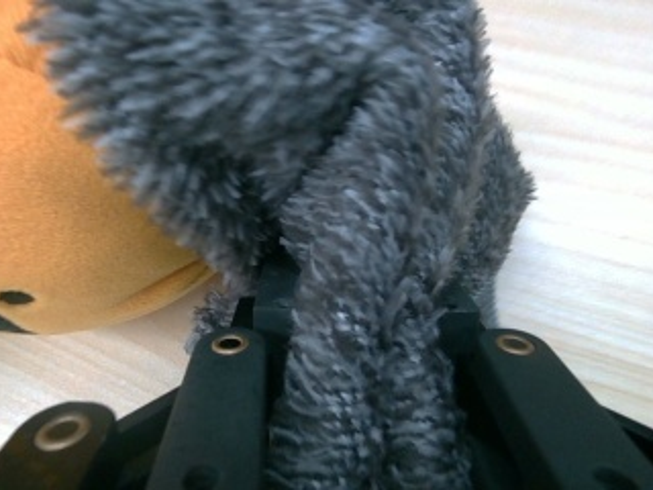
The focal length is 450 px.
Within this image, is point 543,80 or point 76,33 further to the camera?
point 543,80

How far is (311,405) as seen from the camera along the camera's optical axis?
0.066m

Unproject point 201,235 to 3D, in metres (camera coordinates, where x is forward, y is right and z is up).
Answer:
(0.082, -0.023, 0.002)

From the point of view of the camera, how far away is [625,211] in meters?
0.153

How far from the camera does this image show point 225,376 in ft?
0.206

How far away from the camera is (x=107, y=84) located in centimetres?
6.5

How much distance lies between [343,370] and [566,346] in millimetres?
100

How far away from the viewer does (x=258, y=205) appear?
8.4 centimetres

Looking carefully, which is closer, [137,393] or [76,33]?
[76,33]

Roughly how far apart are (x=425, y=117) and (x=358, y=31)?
0.057ft

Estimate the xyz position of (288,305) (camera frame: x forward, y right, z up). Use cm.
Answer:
(7.4, -0.6, -1.0)

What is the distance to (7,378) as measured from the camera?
0.144m

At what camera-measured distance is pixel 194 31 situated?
0.066 metres

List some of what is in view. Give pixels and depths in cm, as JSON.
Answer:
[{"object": "grey fur", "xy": [358, 205], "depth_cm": 7.0}]

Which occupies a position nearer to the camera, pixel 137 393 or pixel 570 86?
pixel 137 393

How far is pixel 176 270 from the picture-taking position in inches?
3.94
